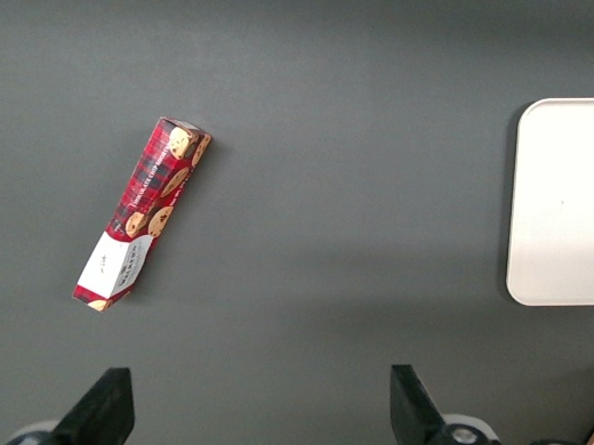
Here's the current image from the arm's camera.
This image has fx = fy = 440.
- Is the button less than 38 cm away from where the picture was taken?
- There isn't a button in this view.
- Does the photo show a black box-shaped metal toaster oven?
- nope
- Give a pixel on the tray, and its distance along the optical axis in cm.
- (585, 203), 55 cm
